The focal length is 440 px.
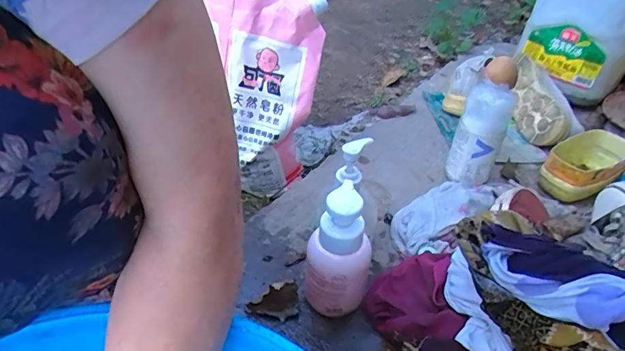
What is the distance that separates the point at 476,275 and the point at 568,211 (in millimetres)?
314

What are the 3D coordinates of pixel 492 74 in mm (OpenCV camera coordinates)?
(258, -145, 632)

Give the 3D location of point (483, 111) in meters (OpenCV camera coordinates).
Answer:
(0.235, -0.087, 0.607)

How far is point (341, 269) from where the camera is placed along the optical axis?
44.0 cm

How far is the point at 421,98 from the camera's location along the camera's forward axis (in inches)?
35.69

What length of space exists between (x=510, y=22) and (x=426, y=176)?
1.023 m

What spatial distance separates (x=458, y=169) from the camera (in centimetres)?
65.4

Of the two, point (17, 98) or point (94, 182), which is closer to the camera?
point (17, 98)

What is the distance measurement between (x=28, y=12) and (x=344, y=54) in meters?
1.116

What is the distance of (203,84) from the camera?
0.642 ft

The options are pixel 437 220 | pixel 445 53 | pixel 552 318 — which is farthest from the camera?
pixel 445 53

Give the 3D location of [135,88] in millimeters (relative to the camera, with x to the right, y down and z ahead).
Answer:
(-72, -36, 180)

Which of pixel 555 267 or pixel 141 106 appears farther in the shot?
pixel 555 267

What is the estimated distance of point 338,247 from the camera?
436mm

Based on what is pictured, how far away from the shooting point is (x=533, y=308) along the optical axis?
33.7cm

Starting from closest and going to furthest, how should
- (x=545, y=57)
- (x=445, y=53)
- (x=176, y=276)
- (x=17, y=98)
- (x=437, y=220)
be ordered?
1. (x=17, y=98)
2. (x=176, y=276)
3. (x=437, y=220)
4. (x=545, y=57)
5. (x=445, y=53)

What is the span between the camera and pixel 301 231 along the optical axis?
1.953 feet

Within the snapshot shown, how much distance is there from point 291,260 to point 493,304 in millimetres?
263

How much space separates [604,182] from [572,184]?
40 mm

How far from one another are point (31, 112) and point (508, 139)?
77.8cm

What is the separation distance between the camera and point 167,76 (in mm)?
182

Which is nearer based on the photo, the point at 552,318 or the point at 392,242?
the point at 552,318

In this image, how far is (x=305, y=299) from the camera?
1.662 ft
